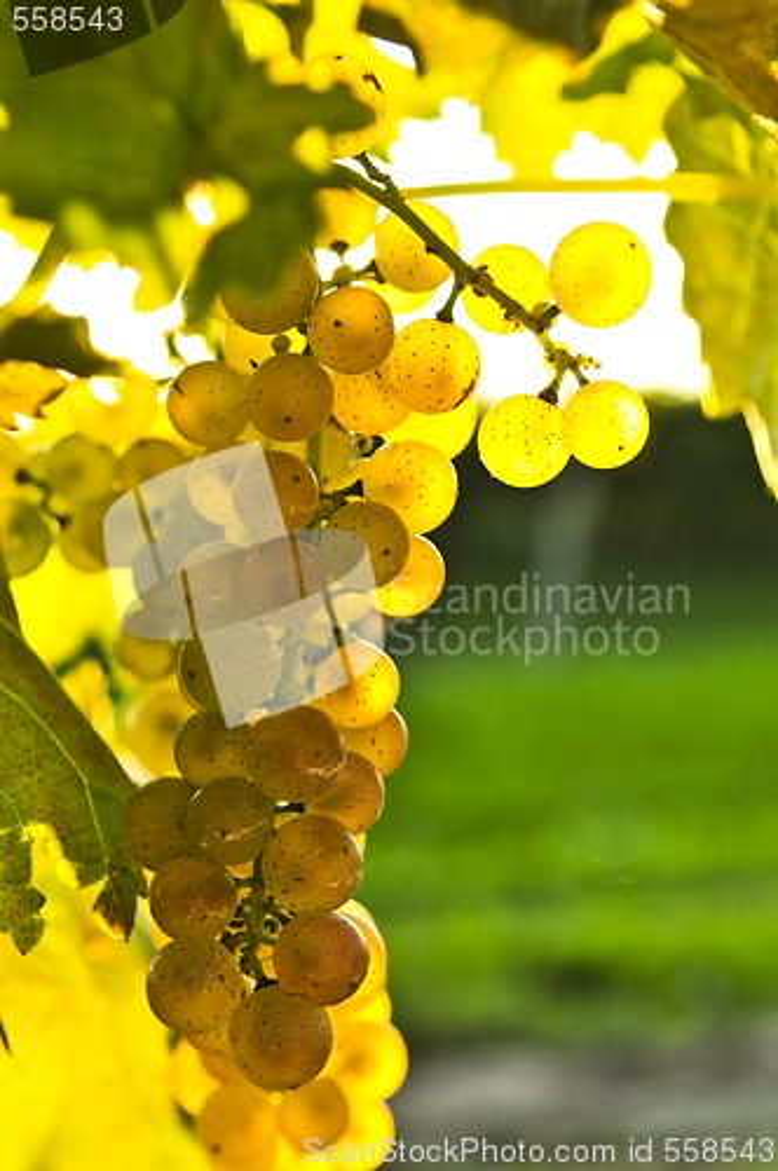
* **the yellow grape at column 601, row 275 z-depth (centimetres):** 37.4
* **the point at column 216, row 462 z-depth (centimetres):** 36.4
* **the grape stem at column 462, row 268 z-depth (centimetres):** 35.2
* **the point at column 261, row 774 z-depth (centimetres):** 35.1
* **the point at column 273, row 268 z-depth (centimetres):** 33.9
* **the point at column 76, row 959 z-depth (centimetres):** 41.2
